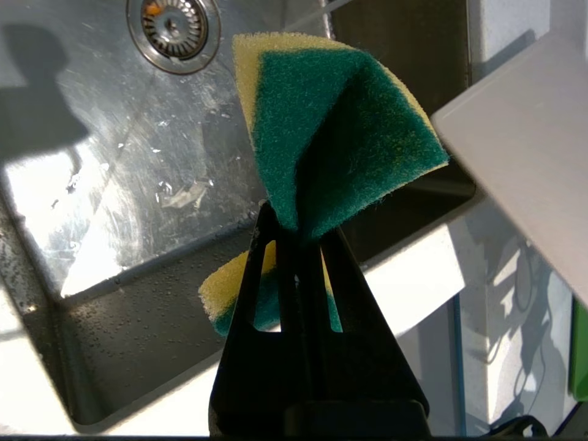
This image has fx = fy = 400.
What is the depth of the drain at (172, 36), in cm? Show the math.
Actual size ≈ 10.7 cm
Edge pixels: (132, 36), (218, 36)
Size in the image = 218 − 132 = 86 px
Depth = focal length × actual size / size in the image = 400 × 10.7 / 86 = 49.8 cm
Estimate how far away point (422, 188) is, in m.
0.540
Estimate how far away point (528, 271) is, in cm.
58.5
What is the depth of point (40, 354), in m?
0.249
